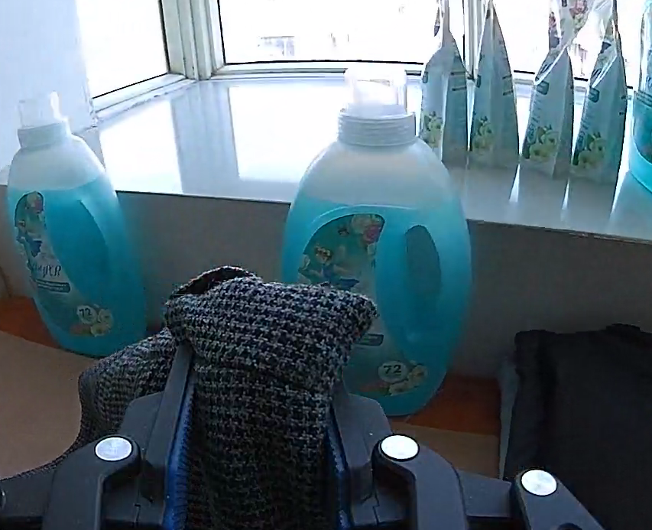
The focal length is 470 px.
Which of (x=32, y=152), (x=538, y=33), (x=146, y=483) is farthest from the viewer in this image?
(x=538, y=33)

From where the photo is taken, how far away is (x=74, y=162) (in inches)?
16.64

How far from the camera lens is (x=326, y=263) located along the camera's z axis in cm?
36.2

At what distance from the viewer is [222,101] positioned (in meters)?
0.865

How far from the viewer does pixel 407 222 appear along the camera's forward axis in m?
0.338

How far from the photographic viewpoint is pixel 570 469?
0.816 feet

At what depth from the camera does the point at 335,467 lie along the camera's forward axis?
78 millimetres

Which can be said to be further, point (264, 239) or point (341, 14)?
point (341, 14)

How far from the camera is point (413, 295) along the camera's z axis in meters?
0.371

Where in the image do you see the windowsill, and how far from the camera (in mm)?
(284, 139), 596 mm

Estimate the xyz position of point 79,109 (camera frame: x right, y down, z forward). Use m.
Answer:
(-0.434, -0.279, 0.732)

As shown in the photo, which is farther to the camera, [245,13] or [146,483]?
[245,13]

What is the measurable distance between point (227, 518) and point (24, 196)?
45.4cm

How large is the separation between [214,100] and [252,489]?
2.900 ft

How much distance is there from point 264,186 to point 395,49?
791mm

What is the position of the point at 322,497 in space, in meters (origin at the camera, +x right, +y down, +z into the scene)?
(0.001, 0.048, 0.091)

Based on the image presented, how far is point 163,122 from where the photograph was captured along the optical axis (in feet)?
2.413

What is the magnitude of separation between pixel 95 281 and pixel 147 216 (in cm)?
9.3
